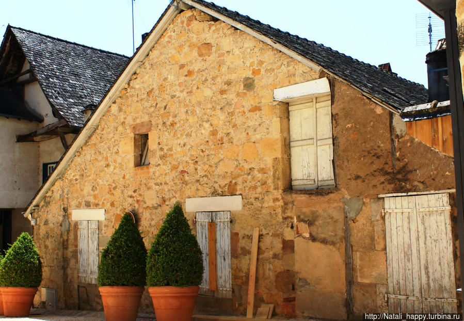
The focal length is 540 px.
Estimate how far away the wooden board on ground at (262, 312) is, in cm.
792.2
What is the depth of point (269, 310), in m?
7.85
